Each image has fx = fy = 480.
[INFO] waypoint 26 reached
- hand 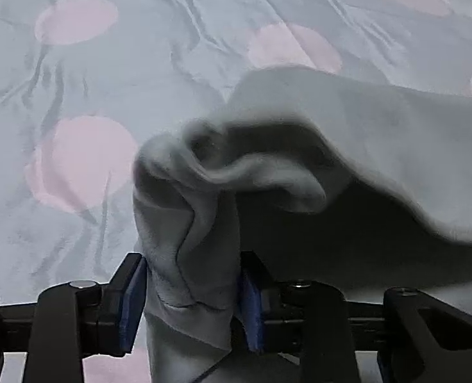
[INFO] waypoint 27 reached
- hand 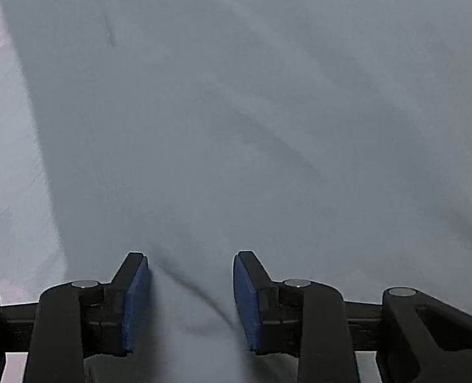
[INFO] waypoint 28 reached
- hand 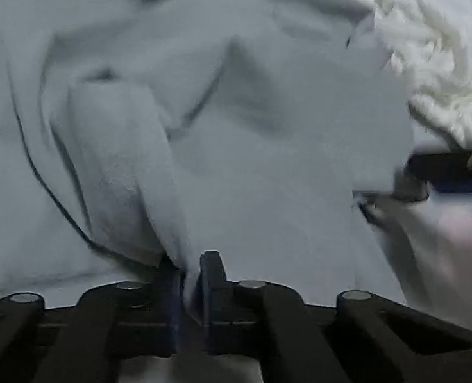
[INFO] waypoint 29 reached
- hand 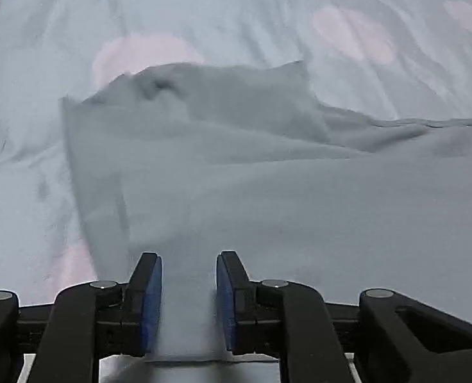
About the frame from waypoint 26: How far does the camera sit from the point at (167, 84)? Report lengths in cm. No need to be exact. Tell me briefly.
33 centimeters.
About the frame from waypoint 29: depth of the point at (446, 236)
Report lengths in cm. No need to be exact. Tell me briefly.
It's about 25 centimeters away.
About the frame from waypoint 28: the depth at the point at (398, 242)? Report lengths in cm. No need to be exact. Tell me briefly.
26 centimeters or so.
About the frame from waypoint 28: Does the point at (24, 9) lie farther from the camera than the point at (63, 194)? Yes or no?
Yes.
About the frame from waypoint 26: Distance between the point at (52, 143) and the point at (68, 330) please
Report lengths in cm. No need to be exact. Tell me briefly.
My estimate is 23 centimeters.
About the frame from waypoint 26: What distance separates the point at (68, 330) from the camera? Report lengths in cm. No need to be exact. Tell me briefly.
I'd estimate 8 centimeters.
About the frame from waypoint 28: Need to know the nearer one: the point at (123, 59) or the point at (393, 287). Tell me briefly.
I'd say the point at (123, 59).
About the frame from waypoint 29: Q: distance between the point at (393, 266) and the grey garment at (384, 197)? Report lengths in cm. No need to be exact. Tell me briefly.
My estimate is 5 centimeters.
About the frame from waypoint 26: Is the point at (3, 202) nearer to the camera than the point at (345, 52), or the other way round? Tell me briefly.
I'd say the point at (3, 202).
